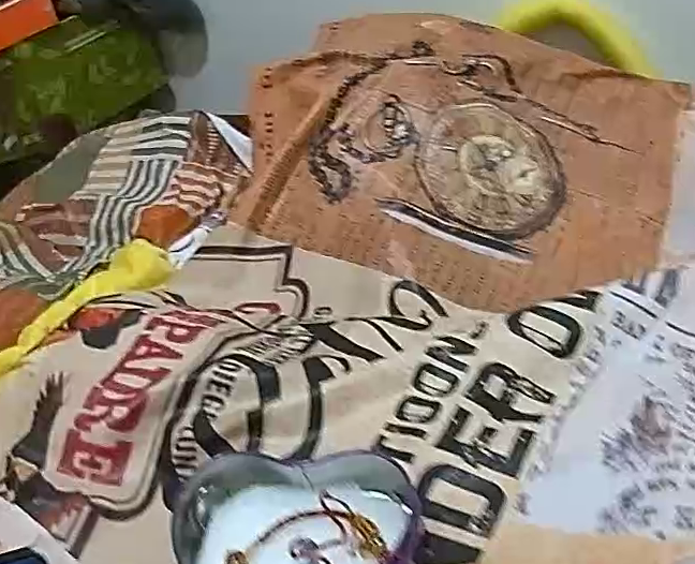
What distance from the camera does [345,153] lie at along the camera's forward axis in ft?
1.772

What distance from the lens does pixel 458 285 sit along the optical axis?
1.599ft

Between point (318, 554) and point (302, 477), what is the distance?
3.7 centimetres

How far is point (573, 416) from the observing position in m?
0.296

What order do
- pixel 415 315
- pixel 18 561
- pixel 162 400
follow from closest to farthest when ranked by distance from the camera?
pixel 18 561
pixel 162 400
pixel 415 315

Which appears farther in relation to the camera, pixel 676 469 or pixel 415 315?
pixel 415 315

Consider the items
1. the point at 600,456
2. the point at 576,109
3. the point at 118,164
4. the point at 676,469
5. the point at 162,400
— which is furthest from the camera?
the point at 118,164

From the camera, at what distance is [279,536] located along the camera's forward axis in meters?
0.250

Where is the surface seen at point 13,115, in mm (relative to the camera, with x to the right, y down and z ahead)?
(-798, -450, 1450)

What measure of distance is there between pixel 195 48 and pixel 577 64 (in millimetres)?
1277

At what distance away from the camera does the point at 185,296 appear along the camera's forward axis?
0.522 metres

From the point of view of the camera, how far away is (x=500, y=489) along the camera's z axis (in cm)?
27.1

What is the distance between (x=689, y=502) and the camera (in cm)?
22.6

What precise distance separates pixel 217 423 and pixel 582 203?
1.185ft

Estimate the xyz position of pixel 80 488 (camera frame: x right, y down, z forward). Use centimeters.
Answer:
(-13.7, 10.0, 30.7)

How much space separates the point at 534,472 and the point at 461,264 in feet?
0.798

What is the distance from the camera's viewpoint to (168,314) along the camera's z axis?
1.328 feet

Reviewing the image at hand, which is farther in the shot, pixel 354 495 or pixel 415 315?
pixel 415 315

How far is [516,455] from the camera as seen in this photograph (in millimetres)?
283

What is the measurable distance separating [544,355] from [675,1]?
1.097 m

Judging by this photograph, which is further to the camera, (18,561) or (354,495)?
(354,495)

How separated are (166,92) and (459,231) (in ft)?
4.933

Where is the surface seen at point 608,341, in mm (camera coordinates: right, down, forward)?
(138, 27, 332)
